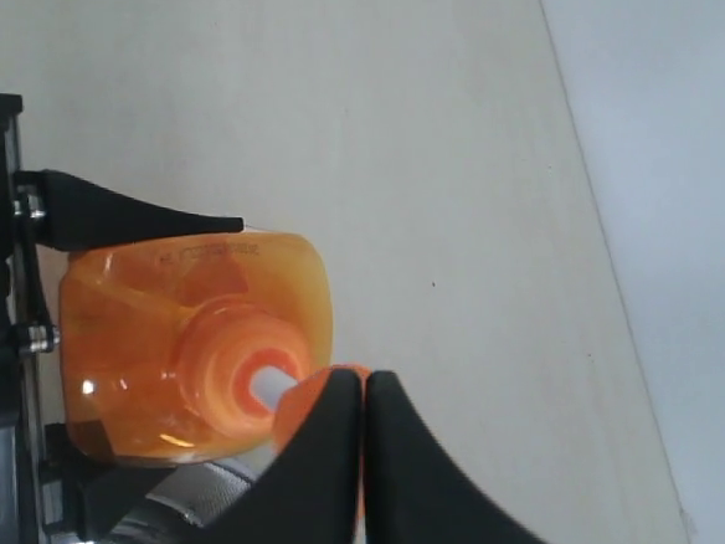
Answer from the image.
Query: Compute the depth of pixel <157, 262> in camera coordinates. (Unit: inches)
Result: In camera coordinates, pixel <157, 262> has a depth of 7.3 in.
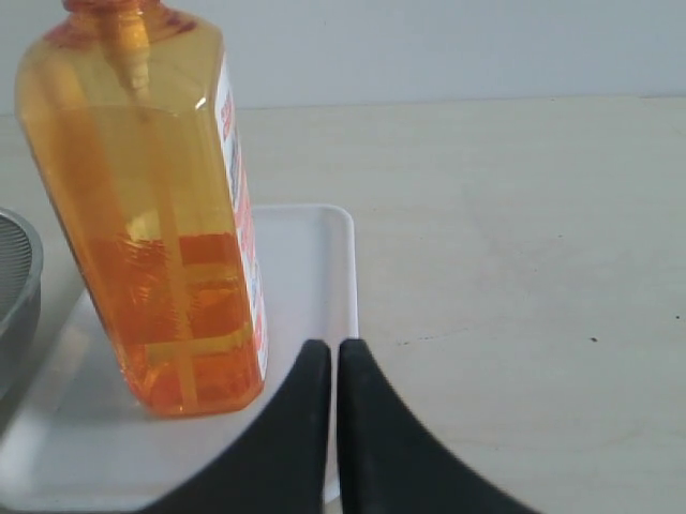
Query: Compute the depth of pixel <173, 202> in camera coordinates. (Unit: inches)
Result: In camera coordinates, pixel <173, 202> has a depth of 8.8 in.
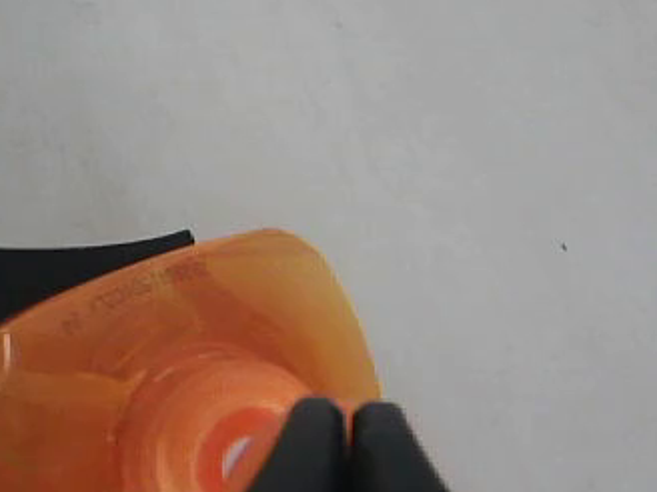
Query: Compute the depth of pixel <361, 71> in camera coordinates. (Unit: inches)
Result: In camera coordinates, pixel <361, 71> has a depth of 17.2 in.
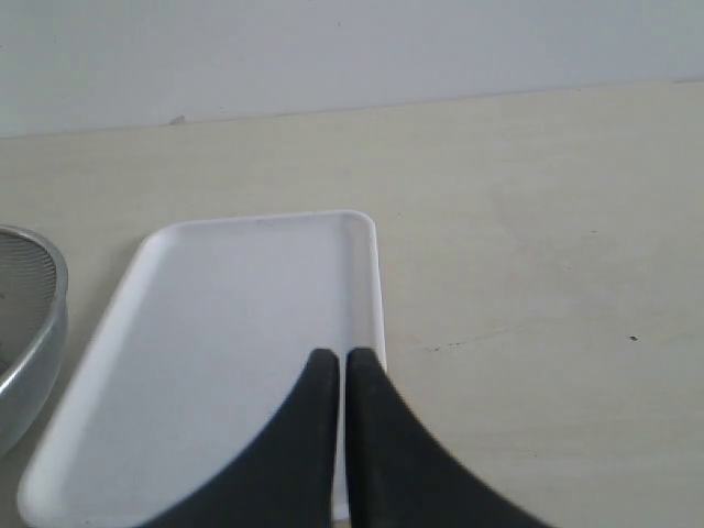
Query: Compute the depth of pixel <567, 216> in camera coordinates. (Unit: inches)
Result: In camera coordinates, pixel <567, 216> has a depth of 18.0 in.
